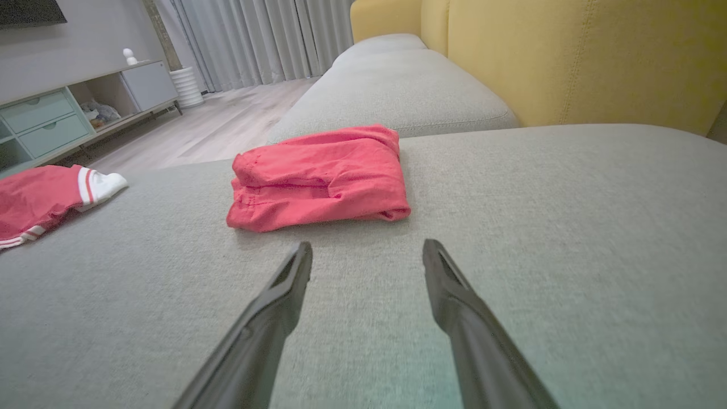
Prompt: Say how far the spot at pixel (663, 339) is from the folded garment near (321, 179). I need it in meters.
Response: About 0.225 m, straight-line.

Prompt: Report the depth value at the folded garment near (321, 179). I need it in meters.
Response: 0.220 m or so.

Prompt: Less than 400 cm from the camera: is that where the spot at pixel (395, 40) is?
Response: yes

